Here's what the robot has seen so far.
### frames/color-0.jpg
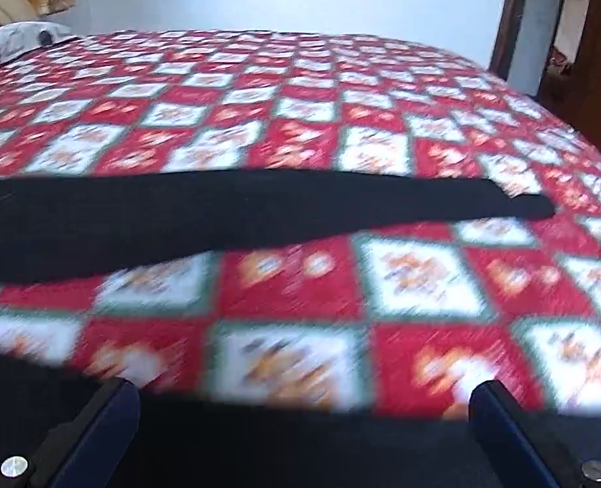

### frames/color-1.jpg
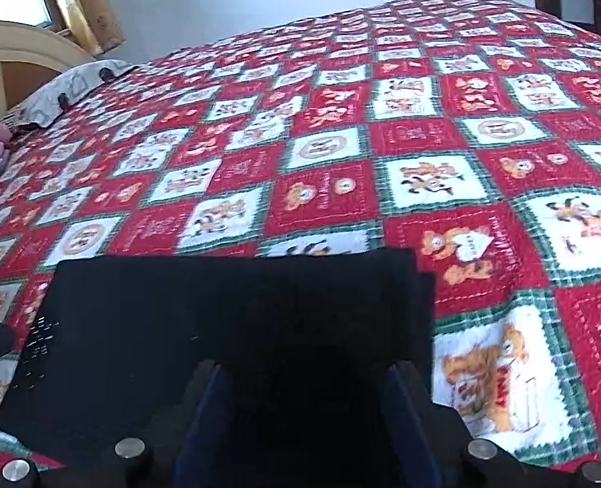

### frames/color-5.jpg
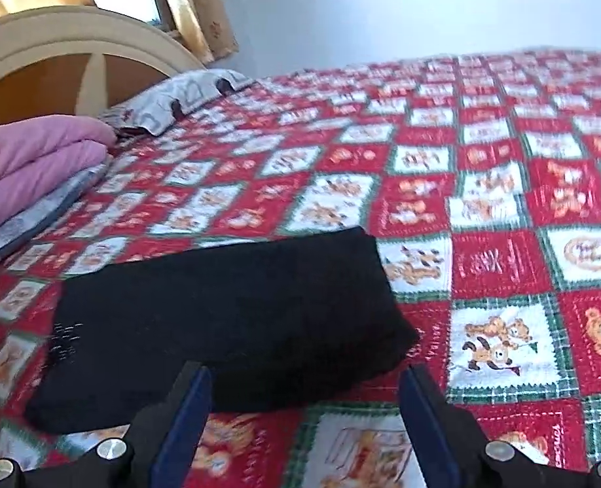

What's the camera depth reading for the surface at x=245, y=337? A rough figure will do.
Roughly 249 mm
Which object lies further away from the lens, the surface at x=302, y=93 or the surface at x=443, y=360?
The surface at x=302, y=93
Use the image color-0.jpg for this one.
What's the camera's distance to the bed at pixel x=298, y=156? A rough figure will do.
Roughly 439 mm
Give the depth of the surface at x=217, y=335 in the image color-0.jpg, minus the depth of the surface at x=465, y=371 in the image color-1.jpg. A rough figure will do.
54 mm
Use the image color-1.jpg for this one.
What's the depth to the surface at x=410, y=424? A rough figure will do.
Roughly 83 mm
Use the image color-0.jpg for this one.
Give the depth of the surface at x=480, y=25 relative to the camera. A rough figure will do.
Roughly 2006 mm
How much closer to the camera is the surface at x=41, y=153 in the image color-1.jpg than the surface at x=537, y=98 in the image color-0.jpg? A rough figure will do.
2759 mm
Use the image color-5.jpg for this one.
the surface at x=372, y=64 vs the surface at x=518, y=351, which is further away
The surface at x=372, y=64
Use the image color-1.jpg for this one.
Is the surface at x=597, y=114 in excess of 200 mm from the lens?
Yes
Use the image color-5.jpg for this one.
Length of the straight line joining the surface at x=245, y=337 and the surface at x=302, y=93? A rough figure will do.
Roughly 957 mm
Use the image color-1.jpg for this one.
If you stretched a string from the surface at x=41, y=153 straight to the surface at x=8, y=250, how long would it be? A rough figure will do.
Roughly 455 mm
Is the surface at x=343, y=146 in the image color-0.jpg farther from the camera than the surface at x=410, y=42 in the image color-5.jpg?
No
